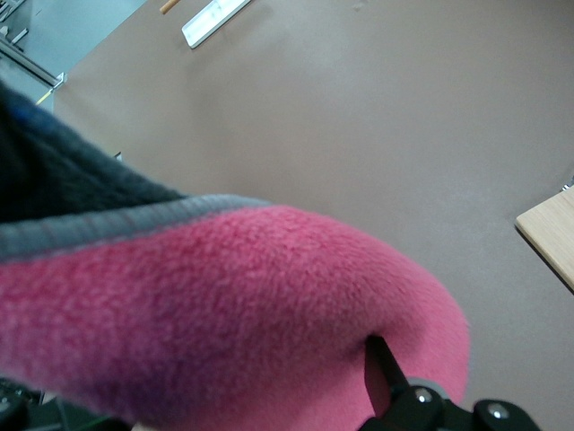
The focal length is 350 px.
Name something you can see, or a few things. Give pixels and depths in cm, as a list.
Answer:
- cloth [224, 305]: 10.9 cm

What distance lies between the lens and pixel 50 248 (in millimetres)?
90

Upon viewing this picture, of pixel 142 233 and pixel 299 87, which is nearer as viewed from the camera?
pixel 142 233

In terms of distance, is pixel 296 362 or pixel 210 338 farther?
pixel 296 362

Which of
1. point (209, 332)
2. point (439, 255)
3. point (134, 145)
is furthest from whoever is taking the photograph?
point (134, 145)

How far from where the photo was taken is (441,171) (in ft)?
1.56

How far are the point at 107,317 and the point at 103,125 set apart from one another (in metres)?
0.99

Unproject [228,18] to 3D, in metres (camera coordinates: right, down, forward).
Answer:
(-0.149, -0.485, 0.842)

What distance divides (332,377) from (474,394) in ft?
1.03

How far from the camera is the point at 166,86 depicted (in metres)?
0.86

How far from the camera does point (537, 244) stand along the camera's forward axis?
388 millimetres

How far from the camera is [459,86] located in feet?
1.68

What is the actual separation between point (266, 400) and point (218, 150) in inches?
23.86

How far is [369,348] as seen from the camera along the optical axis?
140 millimetres

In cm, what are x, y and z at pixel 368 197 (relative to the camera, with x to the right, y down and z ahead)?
(11.6, -2.8, 51.1)

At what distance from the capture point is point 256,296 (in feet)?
0.38

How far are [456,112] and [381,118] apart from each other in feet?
0.36

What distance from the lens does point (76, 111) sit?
1032 mm
